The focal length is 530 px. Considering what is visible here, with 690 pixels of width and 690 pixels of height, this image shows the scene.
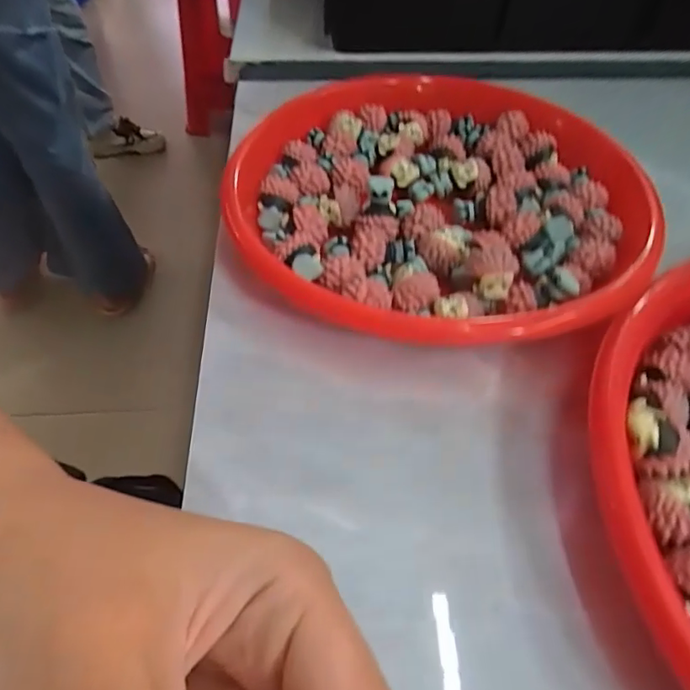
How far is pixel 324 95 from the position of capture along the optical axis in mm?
290

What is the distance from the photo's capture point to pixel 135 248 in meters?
1.254

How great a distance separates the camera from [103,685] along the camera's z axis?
0.278 feet

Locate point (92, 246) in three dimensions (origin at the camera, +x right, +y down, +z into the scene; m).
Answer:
(-0.588, -0.228, 1.235)

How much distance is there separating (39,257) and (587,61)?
1.279 m

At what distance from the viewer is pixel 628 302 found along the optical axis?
0.656ft

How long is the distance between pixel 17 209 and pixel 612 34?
1.193 meters

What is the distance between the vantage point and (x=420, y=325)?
0.632ft

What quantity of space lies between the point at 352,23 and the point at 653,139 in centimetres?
35.8

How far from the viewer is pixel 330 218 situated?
0.832 feet

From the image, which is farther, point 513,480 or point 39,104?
point 39,104

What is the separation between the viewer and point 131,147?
178.8 centimetres

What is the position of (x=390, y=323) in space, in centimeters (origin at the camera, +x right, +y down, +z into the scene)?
(1.7, -0.8, 19.4)

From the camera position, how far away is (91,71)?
5.210ft

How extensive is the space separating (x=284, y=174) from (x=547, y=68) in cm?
25.7

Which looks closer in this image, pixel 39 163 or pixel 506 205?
pixel 506 205

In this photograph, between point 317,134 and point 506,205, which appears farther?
point 317,134

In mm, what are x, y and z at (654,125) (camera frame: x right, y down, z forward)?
(247, -175, 425)

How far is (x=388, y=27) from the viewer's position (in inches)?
23.20

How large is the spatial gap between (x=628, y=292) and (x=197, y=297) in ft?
5.888

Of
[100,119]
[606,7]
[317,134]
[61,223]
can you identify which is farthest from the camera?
[100,119]

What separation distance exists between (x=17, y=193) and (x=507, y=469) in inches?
48.63

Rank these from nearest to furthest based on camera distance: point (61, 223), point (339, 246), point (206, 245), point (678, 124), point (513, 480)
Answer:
point (513, 480) → point (339, 246) → point (678, 124) → point (61, 223) → point (206, 245)
